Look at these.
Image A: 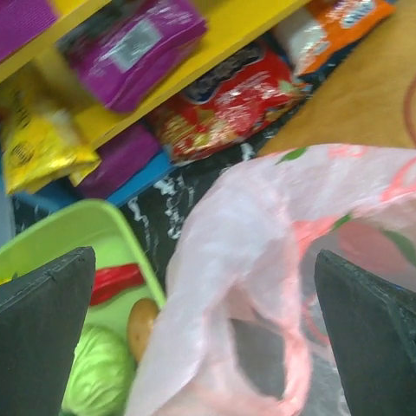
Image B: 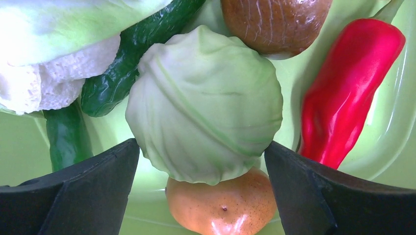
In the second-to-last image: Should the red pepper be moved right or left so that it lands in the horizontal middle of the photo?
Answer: right
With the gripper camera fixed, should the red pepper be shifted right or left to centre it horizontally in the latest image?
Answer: left
